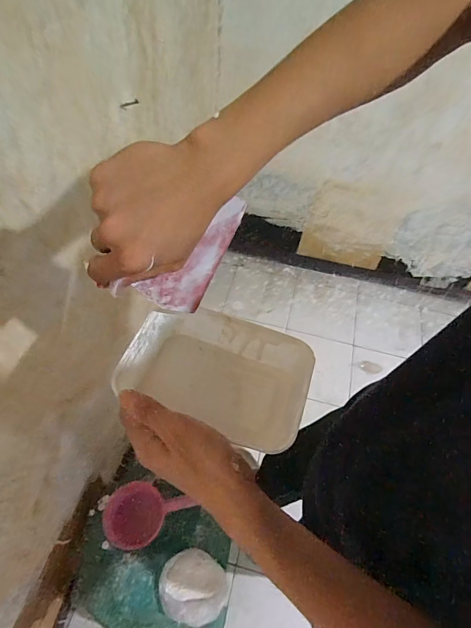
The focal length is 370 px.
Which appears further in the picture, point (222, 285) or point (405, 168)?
point (222, 285)

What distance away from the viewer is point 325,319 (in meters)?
1.74

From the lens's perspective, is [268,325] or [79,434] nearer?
[79,434]

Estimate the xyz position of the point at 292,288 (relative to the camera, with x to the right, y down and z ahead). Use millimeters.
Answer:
(282, -125, 1851)

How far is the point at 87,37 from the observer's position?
0.57 m

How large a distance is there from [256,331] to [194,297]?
0.237 feet

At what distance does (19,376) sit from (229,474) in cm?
46.4

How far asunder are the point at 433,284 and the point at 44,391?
5.719ft

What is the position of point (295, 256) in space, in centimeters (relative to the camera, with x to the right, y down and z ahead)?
(30.7, -29.4, 191.4)

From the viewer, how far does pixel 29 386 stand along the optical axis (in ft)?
2.06

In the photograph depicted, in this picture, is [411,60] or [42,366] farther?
[42,366]

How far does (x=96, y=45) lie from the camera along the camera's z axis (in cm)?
60.0

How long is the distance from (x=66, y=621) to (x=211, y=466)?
45.28 inches

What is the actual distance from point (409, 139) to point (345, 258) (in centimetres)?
62.2

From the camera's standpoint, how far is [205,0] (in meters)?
1.04

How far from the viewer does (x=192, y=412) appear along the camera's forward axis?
366mm

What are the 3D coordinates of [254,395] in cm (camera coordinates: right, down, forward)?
(2.0, 8.5, 38.6)

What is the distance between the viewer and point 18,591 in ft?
2.51

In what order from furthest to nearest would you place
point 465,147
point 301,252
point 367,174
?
point 301,252 → point 367,174 → point 465,147

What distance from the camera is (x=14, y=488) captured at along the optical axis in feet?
2.16

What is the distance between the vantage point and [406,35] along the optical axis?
0.909 ft

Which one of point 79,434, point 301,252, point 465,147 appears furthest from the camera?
point 301,252

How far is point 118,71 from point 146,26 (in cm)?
15.6
